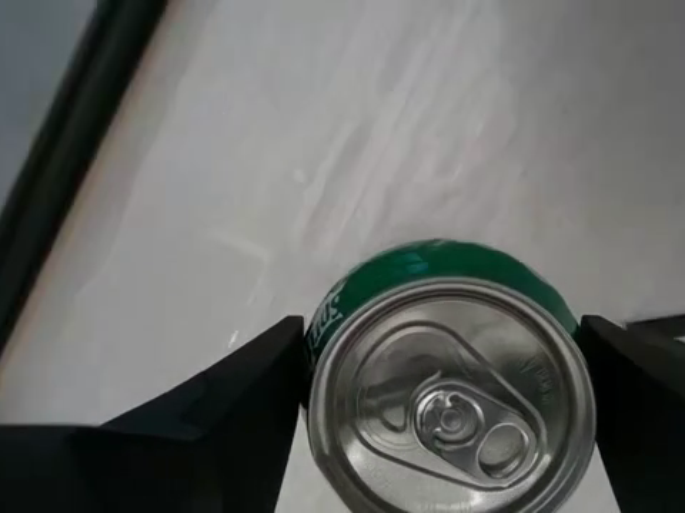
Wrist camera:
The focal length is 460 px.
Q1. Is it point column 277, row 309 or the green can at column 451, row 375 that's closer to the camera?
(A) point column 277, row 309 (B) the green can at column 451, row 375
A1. B

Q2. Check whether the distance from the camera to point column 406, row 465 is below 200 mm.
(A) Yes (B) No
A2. A

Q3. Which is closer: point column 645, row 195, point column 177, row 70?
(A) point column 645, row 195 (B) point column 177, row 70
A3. A

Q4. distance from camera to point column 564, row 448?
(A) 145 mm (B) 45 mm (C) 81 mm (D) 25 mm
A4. C

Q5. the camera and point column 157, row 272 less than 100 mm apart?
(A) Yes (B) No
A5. B

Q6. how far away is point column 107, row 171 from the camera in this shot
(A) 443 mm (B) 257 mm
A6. B

